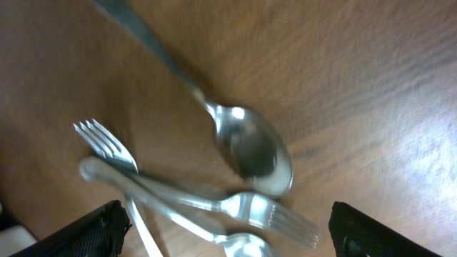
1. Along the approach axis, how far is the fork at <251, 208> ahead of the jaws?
The fork at <251, 208> is 66 millimetres ahead.
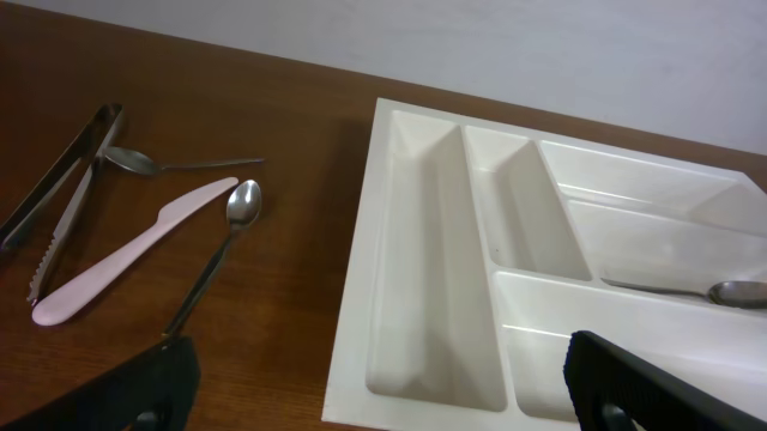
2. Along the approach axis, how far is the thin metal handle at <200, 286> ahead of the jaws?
The thin metal handle at <200, 286> is 144 millimetres ahead.
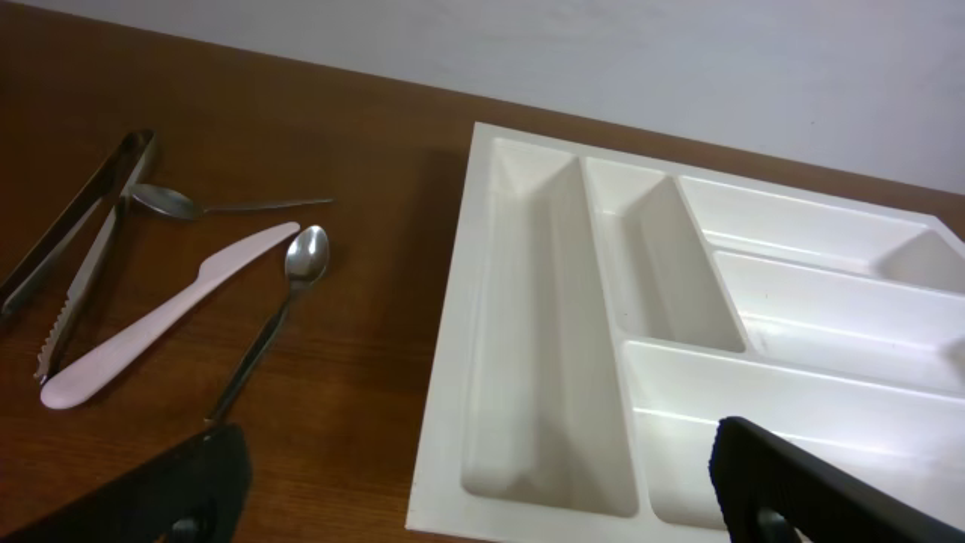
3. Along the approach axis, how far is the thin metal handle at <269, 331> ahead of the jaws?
The thin metal handle at <269, 331> is 164 millimetres ahead.
